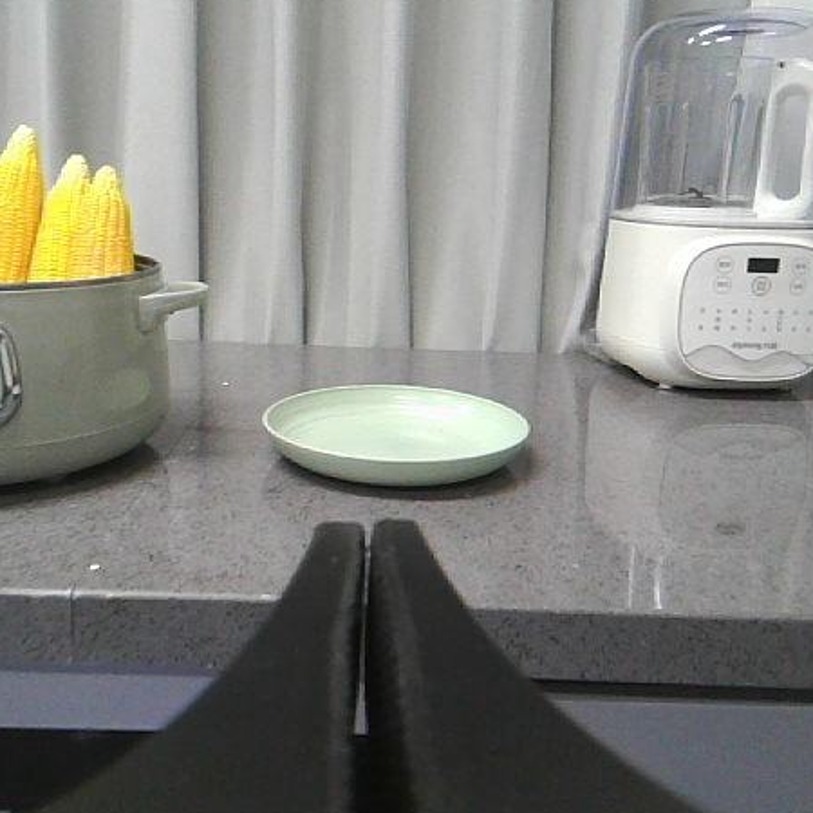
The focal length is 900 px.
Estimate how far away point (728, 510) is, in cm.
58.8
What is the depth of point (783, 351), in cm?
85.9
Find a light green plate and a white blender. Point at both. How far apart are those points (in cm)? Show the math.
Light green plate: pixel (380, 436), depth ≈ 69.4 cm
White blender: pixel (718, 293), depth ≈ 84.4 cm
Offset across the image ≈ 34.0 cm
Depth offset = 84.4 - 69.4 = 15.0 cm
Straight-line distance = sqrt(offset across the image^2 + depth offset^2) = sqrt(34.0^2 + 15.0^2) = 37.2 cm
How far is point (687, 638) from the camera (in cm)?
45.5
